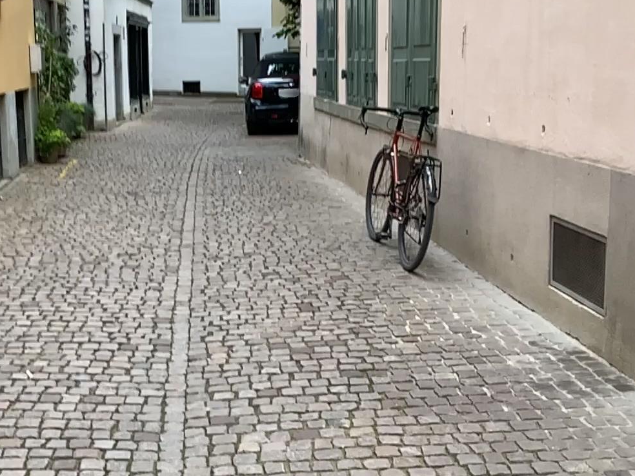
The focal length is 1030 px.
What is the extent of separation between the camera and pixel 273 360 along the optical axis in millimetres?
4961

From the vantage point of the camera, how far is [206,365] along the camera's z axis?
4.89 m

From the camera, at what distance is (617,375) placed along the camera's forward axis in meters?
4.64

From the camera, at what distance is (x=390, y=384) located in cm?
459

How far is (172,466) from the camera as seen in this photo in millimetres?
3720

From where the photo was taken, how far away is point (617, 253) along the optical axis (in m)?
4.66
